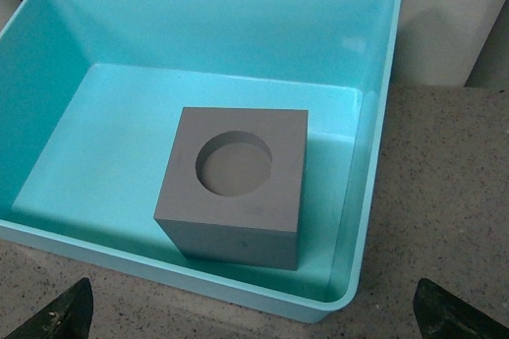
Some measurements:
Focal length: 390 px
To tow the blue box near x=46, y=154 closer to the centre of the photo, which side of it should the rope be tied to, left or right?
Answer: Right
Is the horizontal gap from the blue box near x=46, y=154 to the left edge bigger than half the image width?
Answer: No
